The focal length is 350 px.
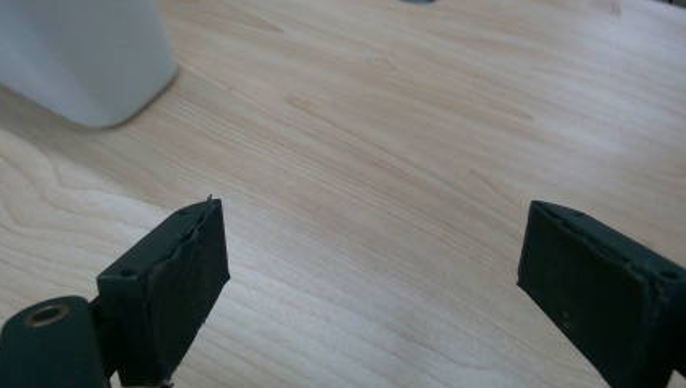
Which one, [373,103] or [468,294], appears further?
[373,103]

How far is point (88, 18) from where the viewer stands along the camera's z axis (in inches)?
5.99

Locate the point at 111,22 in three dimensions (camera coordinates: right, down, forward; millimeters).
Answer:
(-107, -80, 162)

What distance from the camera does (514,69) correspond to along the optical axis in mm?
243

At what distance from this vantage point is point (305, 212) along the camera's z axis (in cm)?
17.9

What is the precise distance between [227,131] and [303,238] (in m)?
0.080

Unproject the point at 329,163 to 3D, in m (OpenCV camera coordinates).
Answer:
(-0.007, -0.017, 0.195)

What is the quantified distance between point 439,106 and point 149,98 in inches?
6.81

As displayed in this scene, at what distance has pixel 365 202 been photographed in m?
0.185

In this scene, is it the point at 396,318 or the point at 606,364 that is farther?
the point at 396,318

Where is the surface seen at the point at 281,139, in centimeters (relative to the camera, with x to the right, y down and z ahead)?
(-3.5, -3.1, 20.1)

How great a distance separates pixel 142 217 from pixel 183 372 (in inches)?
2.99

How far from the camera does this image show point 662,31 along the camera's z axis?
0.900ft

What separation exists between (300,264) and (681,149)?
241mm

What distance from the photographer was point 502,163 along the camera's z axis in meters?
0.203

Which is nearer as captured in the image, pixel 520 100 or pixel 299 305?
pixel 299 305

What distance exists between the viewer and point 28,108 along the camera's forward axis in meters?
0.200

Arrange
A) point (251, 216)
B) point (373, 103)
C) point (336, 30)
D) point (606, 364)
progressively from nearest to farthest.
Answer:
point (606, 364) → point (251, 216) → point (373, 103) → point (336, 30)

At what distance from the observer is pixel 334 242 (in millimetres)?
173

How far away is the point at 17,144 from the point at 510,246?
0.266 metres

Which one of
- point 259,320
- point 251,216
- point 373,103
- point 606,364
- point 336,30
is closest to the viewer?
point 606,364

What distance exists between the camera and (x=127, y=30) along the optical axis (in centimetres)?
17.1

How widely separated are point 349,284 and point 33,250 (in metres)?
0.147
